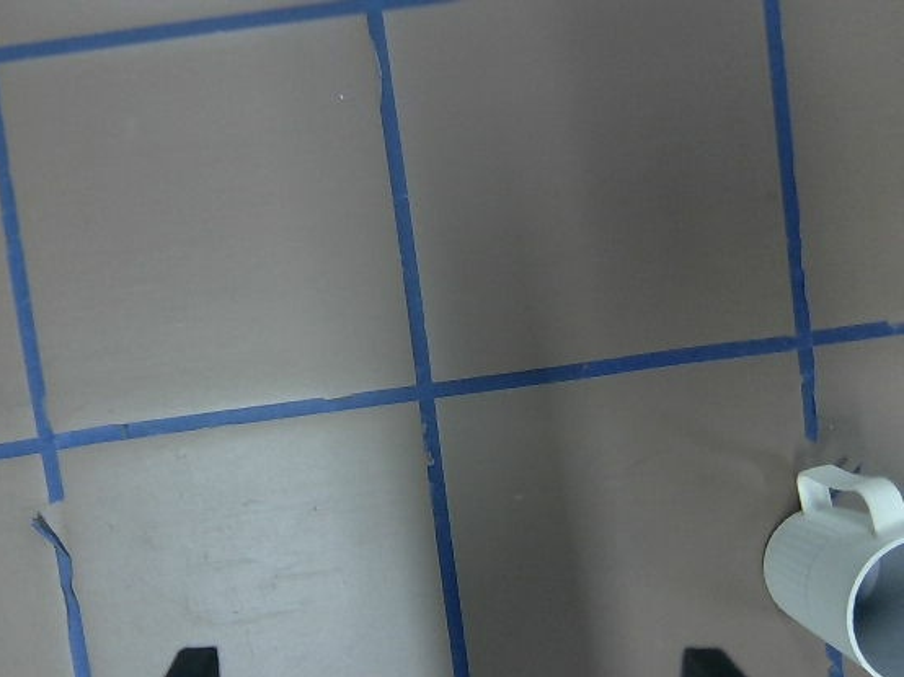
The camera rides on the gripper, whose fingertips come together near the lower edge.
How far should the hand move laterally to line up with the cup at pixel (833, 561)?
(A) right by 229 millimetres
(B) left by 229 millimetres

A

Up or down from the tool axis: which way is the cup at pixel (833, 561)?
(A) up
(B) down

B

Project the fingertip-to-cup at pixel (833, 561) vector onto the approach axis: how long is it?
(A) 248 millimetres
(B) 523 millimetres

A

